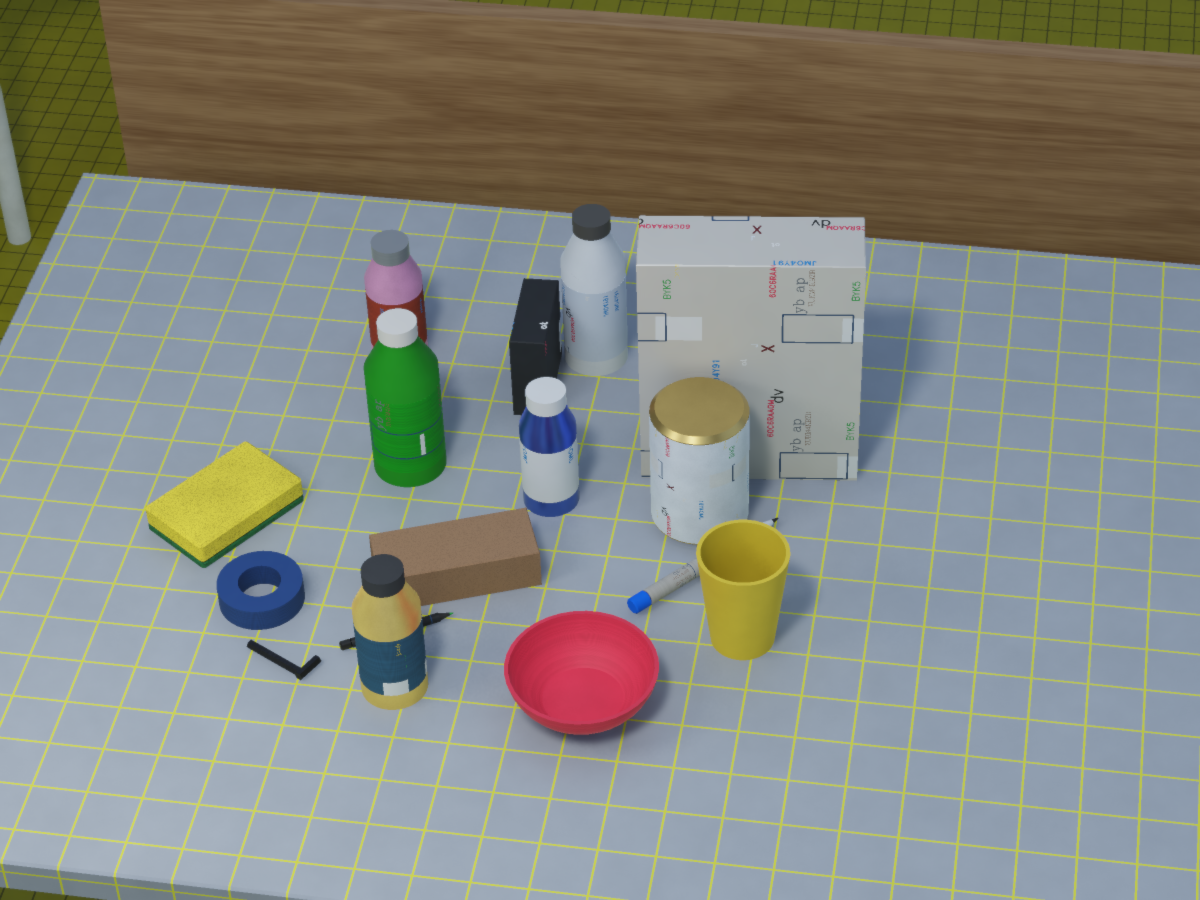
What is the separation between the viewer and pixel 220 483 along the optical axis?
2239 mm

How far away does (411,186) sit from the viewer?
2.69 meters

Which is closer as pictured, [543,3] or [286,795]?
[286,795]

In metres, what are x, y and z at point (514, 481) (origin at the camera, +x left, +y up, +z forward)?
(0.066, -0.024, 2.267)

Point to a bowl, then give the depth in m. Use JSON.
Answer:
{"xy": [581, 671], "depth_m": 2.113}

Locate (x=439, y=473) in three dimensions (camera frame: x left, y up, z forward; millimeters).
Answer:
(124, -18, 2273)

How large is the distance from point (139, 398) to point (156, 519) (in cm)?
16.5

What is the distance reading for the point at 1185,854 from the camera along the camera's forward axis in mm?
1979

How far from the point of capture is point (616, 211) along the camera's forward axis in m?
2.67

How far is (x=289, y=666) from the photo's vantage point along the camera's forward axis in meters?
2.12

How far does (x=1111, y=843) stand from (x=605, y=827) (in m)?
0.34

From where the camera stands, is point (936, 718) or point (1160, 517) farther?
point (1160, 517)

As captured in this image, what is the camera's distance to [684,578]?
2.17m

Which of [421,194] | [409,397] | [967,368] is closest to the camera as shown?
[409,397]

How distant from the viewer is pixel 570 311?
2.32 metres

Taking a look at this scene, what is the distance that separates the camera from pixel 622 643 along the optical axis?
2.11 metres

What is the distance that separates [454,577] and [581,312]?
27.1 centimetres

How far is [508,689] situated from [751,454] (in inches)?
11.12
